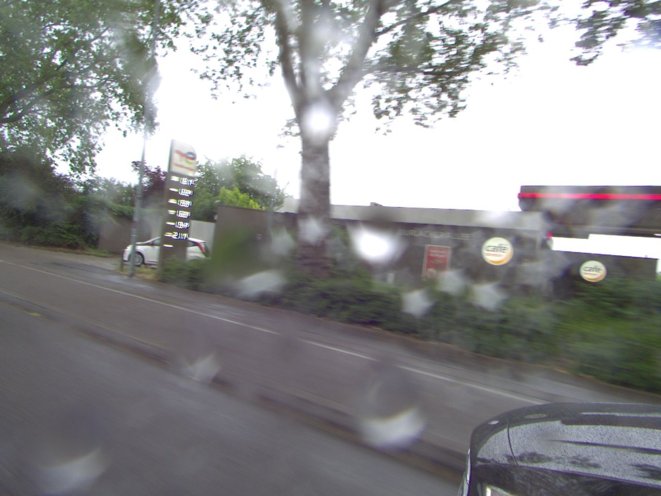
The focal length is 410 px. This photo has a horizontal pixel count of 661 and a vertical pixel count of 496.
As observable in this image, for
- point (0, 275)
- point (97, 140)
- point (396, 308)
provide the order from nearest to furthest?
point (396, 308), point (0, 275), point (97, 140)

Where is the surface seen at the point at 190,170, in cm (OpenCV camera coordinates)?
(-467, -246, 1349)

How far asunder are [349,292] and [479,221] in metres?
13.1

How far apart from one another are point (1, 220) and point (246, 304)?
1618cm

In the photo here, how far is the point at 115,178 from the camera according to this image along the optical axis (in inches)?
1081

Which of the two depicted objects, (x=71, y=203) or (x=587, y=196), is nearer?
(x=587, y=196)

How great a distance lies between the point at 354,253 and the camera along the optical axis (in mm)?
13665

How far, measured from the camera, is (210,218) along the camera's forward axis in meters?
28.9

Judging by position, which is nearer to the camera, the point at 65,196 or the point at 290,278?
the point at 290,278

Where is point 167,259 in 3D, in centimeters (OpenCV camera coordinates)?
(-514, 36, 1270)

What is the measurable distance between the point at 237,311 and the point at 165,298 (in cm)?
184

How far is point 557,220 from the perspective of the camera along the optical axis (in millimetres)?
23423

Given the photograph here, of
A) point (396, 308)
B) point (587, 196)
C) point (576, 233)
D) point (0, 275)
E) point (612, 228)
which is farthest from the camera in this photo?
point (576, 233)

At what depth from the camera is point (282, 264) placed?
38.6 feet

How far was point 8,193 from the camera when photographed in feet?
62.7

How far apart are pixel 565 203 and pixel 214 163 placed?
3365cm

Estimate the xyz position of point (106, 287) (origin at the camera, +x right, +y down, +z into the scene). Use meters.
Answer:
(-5.42, 0.93, 9.67)

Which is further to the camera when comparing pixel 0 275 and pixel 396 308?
pixel 0 275

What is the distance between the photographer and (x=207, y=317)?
24.5ft

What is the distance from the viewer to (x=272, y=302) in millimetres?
9677

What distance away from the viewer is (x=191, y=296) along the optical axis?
9647 mm

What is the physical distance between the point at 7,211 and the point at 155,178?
834cm

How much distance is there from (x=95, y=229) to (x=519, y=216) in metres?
20.7
